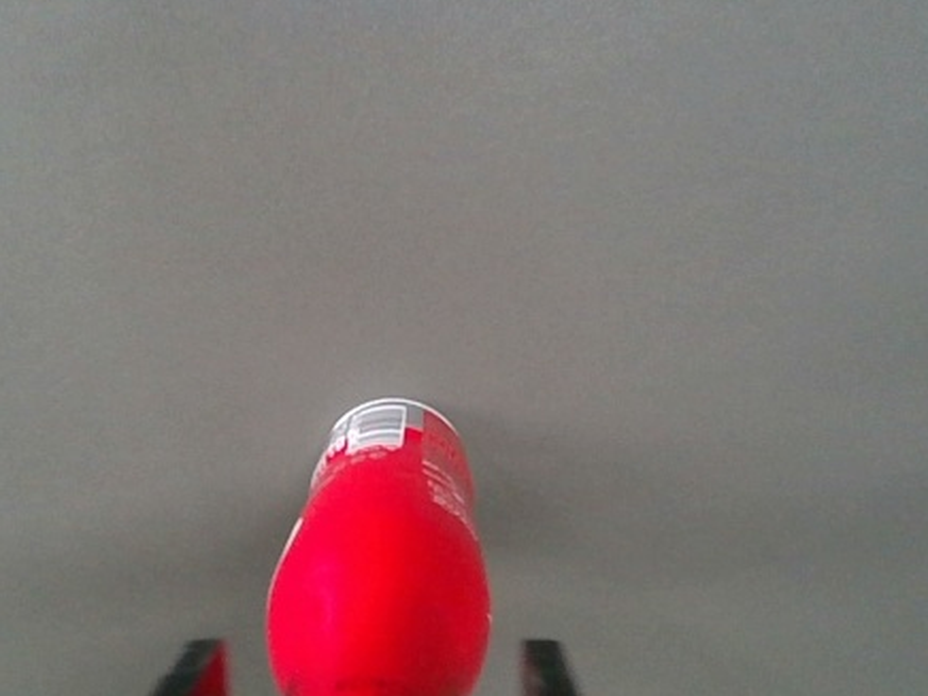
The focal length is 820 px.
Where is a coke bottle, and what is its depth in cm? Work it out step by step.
Location: (373, 586)
Endpoints: (270, 649), (484, 656)
Span in pixels = sqrt((484 - 270)^2 + (656 - 649)^2) = 214 px
Actual span: about 4.3 cm
Depth = focal length * actual span / span in pixels = 820 * 4.3 / 214 = 16.5 cm
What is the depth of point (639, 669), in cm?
31.8
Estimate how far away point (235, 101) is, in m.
0.265
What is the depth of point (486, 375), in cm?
28.9
